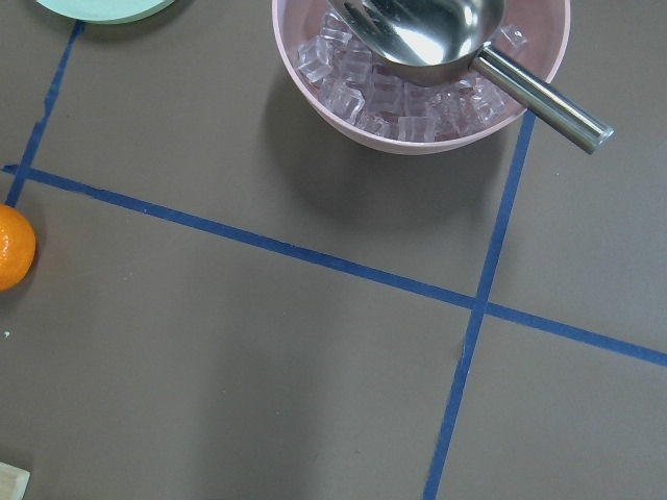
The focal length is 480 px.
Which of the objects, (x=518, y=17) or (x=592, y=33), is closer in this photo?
(x=518, y=17)

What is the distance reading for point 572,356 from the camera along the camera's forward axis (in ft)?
1.272

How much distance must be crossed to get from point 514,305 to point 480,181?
0.349 feet

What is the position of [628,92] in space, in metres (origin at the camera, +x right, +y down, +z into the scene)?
(0.254, -0.135, 0.414)

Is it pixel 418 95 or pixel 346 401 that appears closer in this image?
pixel 418 95

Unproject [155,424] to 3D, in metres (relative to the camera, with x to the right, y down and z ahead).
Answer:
(-0.143, 0.141, 0.386)

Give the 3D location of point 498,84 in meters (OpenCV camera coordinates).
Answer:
(0.106, -0.106, 0.311)

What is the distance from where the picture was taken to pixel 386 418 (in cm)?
38.4

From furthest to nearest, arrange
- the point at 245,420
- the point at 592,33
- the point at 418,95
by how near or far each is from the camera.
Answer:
the point at 592,33 → the point at 245,420 → the point at 418,95

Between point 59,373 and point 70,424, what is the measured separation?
42mm

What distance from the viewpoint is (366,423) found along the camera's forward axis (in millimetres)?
384

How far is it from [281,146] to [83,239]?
0.602 ft

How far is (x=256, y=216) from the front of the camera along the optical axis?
0.405 metres

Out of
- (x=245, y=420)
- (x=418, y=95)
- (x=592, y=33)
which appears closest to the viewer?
(x=418, y=95)

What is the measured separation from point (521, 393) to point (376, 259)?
0.157 metres

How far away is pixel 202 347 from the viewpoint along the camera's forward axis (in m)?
0.392

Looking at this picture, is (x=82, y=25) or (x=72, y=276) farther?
(x=82, y=25)

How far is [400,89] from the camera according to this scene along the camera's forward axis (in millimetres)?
363

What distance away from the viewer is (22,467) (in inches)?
15.06

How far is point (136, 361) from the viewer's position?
1.285 ft

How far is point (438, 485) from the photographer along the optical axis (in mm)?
377

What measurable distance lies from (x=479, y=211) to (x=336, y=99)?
0.151m

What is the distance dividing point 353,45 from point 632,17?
0.258 meters
